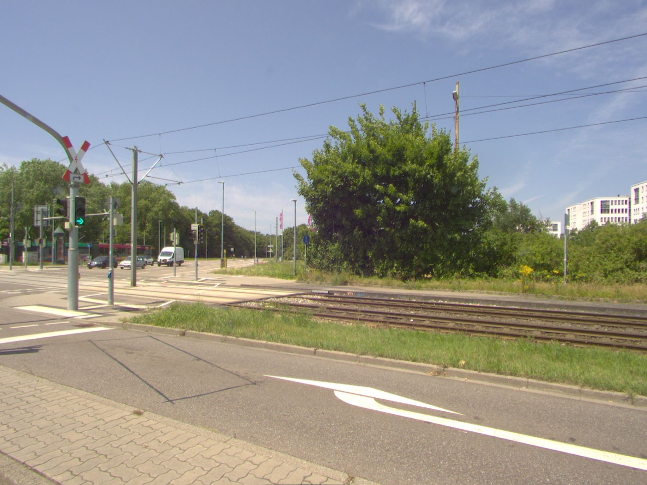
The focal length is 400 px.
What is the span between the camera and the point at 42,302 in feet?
41.7

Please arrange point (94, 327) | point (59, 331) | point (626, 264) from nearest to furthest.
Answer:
point (59, 331)
point (94, 327)
point (626, 264)

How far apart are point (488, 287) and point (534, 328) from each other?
1106 centimetres

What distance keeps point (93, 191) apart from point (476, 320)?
82969mm

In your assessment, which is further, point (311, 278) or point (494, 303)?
point (311, 278)

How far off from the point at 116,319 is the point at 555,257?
2022 centimetres

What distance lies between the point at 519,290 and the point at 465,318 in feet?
29.9

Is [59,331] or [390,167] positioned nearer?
[59,331]

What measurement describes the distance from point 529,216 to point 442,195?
5464 centimetres

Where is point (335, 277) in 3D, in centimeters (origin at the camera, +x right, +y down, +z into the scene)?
(74, 207, 2438)

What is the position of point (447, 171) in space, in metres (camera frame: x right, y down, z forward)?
(6.35, -3.50, 20.66)

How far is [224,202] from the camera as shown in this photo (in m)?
39.5

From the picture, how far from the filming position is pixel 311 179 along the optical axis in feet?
91.1

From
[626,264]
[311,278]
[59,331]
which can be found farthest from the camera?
[311,278]

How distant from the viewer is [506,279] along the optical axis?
69.5ft

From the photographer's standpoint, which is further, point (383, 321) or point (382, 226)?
point (382, 226)

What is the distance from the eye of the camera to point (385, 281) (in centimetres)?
2355

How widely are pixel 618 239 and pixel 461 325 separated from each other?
1323cm

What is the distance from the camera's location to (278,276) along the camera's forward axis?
28772mm

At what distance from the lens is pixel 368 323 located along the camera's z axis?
10.7 metres

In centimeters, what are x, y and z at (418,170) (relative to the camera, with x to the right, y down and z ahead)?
(495, -363, 2113)

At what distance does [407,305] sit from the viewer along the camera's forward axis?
45.4 ft

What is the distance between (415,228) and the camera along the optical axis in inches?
904
